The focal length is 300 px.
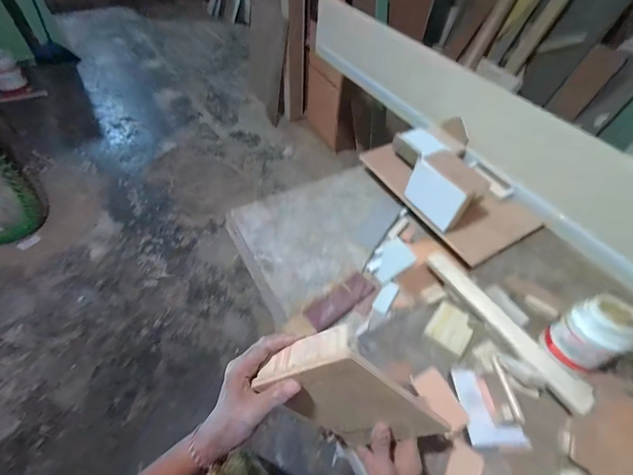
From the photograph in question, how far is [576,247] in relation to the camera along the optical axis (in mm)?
706

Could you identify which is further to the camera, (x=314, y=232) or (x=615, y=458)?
(x=314, y=232)

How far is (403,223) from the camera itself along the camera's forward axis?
30.27 inches

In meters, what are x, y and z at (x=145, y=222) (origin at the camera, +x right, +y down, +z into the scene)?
(-1.063, -0.091, 1.889)

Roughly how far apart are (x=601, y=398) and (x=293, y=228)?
0.659 metres

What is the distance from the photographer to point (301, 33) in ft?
7.354

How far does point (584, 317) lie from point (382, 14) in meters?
1.827

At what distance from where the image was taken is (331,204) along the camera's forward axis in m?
0.826

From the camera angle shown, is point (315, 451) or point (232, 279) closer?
point (315, 451)

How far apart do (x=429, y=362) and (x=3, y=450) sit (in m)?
1.710

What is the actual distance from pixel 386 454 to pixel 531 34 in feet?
8.943

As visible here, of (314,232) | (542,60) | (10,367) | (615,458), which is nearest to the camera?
(615,458)

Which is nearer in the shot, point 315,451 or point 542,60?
point 315,451

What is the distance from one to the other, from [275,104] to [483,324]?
251.6 centimetres

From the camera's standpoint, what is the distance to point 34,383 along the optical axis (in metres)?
1.351

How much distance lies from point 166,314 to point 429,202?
139.7 centimetres

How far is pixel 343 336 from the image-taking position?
263 millimetres

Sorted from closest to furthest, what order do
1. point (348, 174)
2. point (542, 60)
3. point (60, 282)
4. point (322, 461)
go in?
point (348, 174) → point (322, 461) → point (60, 282) → point (542, 60)

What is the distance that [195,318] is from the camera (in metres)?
1.511

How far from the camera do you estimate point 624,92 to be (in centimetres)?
181.2

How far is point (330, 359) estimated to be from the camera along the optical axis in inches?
9.96

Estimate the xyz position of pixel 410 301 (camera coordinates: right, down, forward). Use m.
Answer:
(0.190, 0.129, 0.612)

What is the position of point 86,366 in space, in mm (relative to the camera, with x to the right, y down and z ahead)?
(-1053, 591, 1392)
